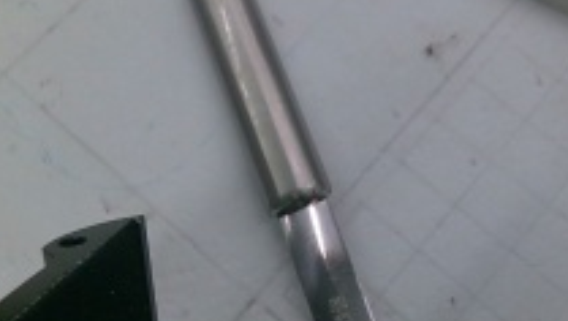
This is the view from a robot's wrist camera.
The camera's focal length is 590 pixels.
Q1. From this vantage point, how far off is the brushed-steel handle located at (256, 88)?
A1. 20.8 centimeters

